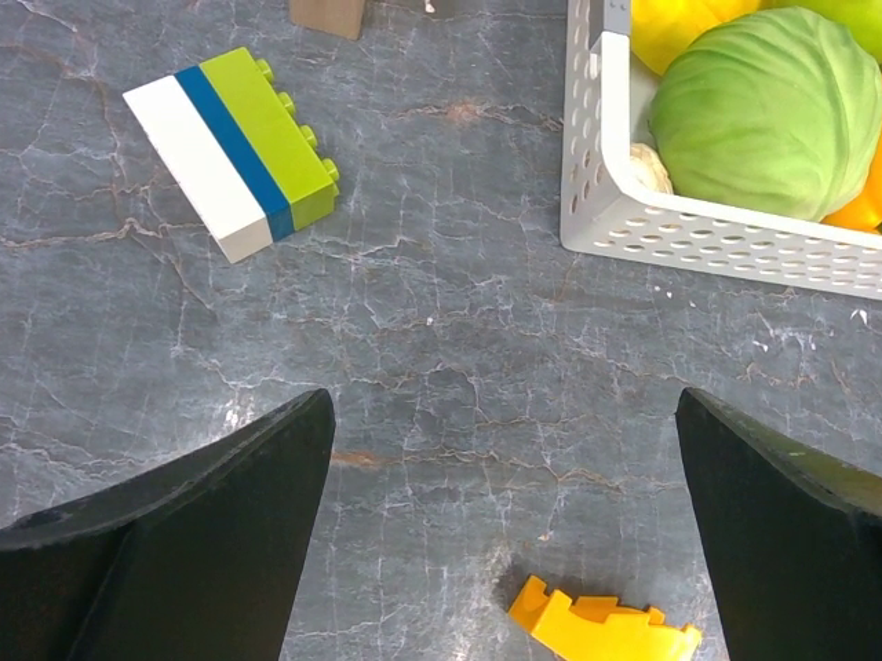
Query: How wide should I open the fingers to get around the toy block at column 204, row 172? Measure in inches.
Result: Somewhere near 0.8 in.
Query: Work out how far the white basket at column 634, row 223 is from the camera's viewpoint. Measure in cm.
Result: The camera is 23.8 cm from the white basket at column 634, row 223.
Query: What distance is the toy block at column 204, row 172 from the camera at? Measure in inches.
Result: About 8.5 in from the camera.
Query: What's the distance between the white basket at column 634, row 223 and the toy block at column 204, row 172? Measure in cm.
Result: ~16.3 cm
